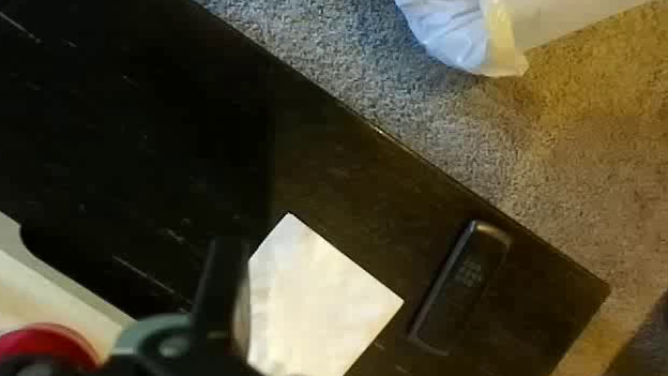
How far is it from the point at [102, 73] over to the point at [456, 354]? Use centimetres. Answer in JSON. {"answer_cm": 47.0}
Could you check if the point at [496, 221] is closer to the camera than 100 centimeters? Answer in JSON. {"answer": true}
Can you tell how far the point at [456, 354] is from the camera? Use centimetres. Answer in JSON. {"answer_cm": 85.1}
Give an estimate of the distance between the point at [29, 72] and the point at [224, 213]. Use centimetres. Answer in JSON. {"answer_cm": 23.5}
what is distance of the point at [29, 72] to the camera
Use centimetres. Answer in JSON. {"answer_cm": 75.5}
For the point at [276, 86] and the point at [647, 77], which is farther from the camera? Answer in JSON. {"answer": "point at [647, 77]"}
